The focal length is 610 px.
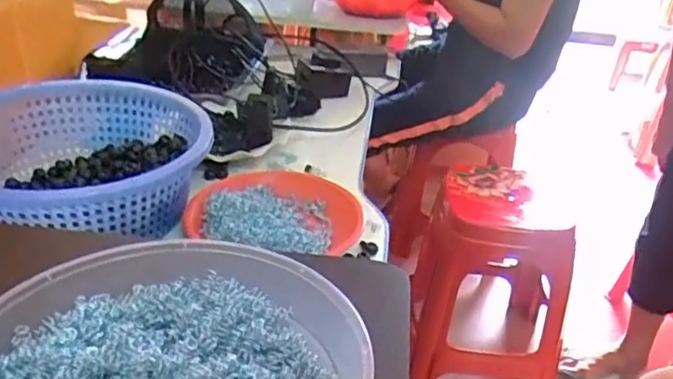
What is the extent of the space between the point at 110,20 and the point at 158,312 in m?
0.977

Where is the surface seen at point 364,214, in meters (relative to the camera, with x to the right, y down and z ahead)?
(0.034, 0.030, 0.734)

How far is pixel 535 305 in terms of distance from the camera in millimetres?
1579

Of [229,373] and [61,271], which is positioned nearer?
[229,373]

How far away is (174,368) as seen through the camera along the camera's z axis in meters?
0.343

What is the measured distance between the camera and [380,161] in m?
1.775

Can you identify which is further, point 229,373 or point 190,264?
point 190,264

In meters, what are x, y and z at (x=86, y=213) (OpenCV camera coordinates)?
(-0.233, 0.023, 0.591)

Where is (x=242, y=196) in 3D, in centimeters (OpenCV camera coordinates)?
(-10.8, 0.9, 71.6)

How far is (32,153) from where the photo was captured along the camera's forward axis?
0.786 metres

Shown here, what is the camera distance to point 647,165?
2.273m

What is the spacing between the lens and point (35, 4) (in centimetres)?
92.0

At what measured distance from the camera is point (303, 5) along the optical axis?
4.994 ft

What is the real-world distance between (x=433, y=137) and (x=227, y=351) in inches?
52.44

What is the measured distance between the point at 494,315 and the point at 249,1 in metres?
1.140

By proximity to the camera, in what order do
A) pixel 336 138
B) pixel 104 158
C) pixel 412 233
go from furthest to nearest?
pixel 412 233 > pixel 336 138 > pixel 104 158

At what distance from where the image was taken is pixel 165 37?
1.025 metres

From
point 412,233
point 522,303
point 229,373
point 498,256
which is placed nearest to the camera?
point 229,373

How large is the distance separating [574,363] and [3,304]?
4.279 feet

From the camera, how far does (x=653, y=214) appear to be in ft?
3.622

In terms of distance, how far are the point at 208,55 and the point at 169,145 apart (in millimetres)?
349

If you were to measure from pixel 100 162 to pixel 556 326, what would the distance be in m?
0.975

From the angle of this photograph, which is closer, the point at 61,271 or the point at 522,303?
the point at 61,271
